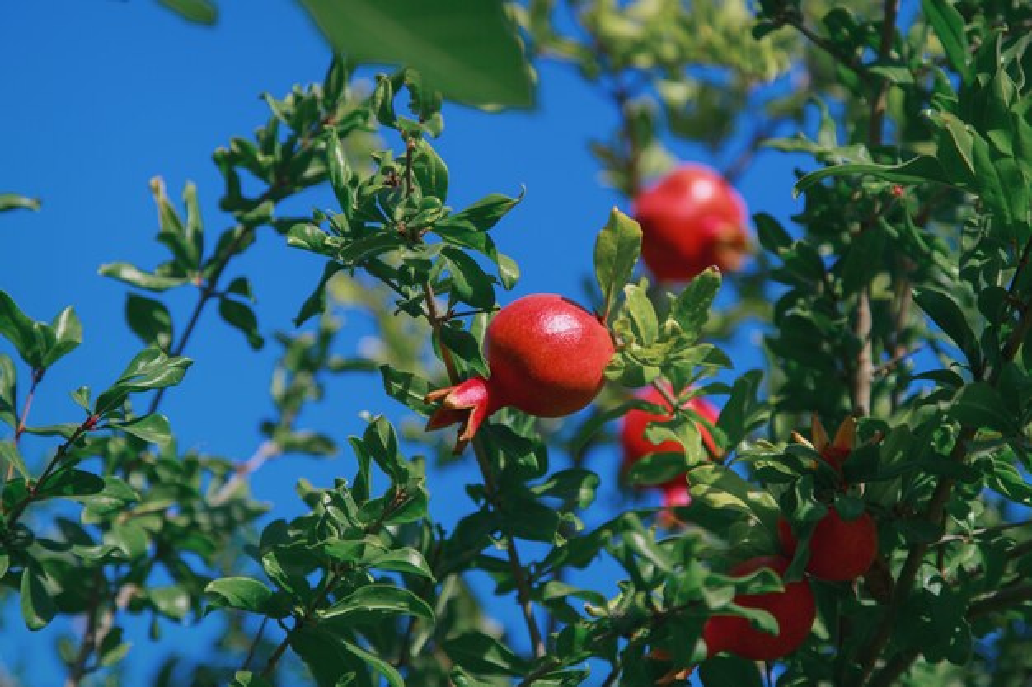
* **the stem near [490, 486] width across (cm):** 0.6
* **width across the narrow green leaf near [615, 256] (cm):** 2.3
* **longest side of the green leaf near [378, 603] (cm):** 5.4
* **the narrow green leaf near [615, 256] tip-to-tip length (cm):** 5.7
